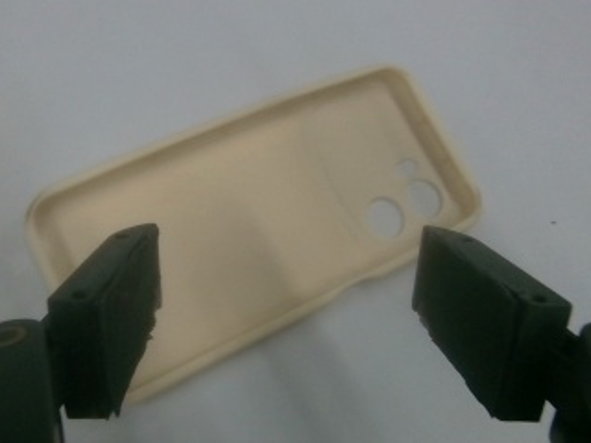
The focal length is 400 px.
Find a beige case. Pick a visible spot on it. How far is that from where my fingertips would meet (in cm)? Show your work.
Where the fingertips would meet: at (284, 244), depth ≈ 11.2 cm
Beige case: at (268, 191), depth ≈ 16.7 cm
Forward = object depth − fingertip depth = 16.7 − 11.2 = 5.5 cm
Right of the fingertips ≈ -0.2 cm
Down from the fingertips ≈ -1.9 cm
Straight-line distance = √(forward² + right² + down²) = √(5.5² + (-0.2)² + (-1.9)²) = 5.8 cm
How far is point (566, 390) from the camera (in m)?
0.07
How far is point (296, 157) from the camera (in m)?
0.17
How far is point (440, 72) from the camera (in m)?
0.19
